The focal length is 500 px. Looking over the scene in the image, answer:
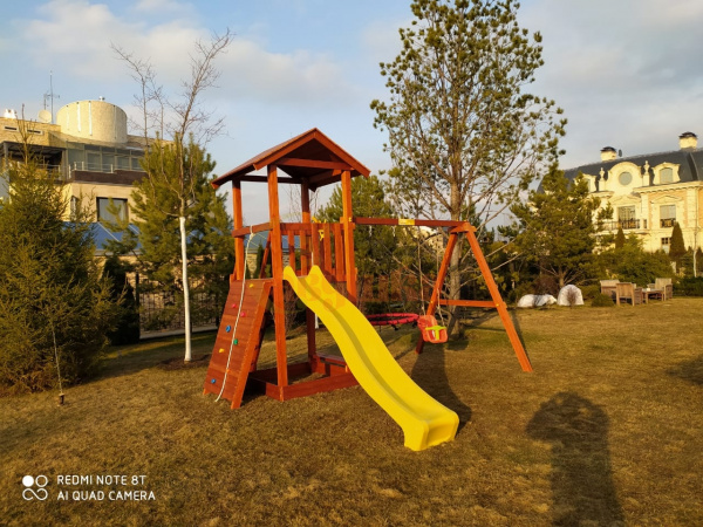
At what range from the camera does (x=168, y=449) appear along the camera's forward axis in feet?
16.8

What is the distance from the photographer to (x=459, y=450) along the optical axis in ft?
15.6

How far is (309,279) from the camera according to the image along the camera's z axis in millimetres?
7004

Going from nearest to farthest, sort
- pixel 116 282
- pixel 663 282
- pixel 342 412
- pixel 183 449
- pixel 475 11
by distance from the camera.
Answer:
pixel 183 449
pixel 342 412
pixel 475 11
pixel 116 282
pixel 663 282

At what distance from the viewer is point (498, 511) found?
3.54 meters

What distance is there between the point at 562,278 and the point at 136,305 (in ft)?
57.3

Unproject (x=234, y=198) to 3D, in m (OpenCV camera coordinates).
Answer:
(-1.90, -1.06, 8.13)

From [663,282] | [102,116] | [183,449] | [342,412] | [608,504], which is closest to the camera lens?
[608,504]

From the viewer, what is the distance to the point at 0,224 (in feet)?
26.9

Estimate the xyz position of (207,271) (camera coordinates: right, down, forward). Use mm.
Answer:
(-4009, 213, 13953)

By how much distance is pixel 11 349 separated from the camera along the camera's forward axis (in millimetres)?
7793

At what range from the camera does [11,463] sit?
4855mm

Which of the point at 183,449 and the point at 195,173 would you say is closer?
the point at 183,449

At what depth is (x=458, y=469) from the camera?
4.32 meters

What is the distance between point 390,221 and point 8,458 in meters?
5.86

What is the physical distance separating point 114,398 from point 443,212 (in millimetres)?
7685

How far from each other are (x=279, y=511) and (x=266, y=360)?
6773 mm

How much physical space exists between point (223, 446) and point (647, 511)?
3.78m

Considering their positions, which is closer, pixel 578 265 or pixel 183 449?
pixel 183 449

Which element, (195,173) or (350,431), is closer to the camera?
(350,431)

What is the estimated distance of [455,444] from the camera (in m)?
4.92

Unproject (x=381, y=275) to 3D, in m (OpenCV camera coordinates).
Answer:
(1.00, 0.41, 16.69)

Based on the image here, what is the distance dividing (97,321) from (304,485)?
6.24 m
